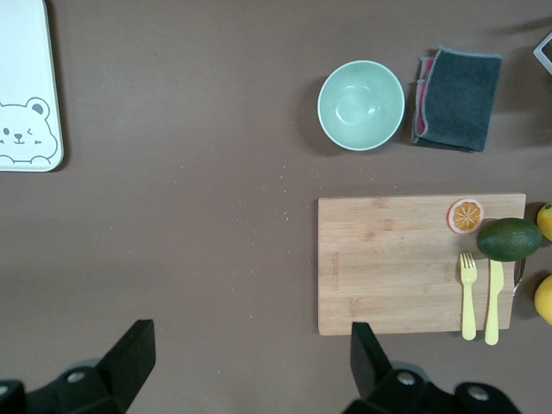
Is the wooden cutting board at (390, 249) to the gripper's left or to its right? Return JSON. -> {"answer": "right"}
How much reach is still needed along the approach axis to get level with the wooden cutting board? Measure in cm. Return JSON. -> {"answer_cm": 36.6}
